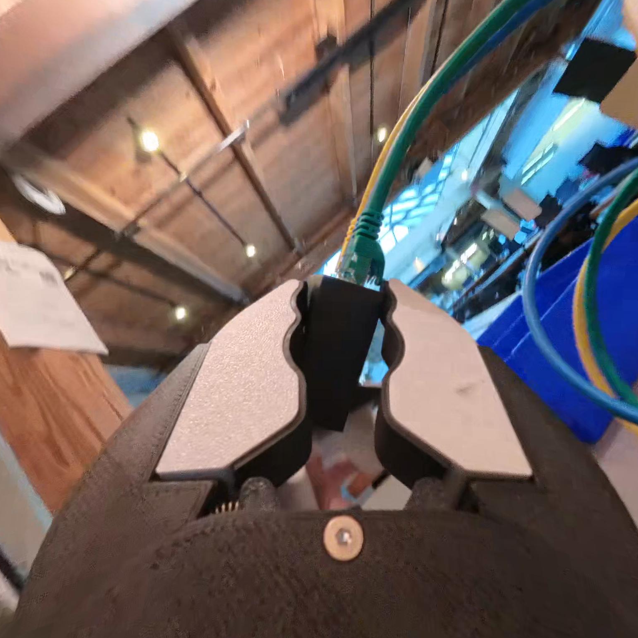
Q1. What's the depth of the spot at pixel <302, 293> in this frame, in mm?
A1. 120 mm

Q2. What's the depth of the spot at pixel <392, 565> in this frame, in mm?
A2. 48 mm

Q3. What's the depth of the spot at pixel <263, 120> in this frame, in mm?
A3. 3392 mm

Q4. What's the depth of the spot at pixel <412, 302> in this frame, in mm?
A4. 109 mm

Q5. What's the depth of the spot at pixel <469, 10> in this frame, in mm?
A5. 4068 mm

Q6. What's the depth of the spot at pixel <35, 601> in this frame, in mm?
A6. 52 mm

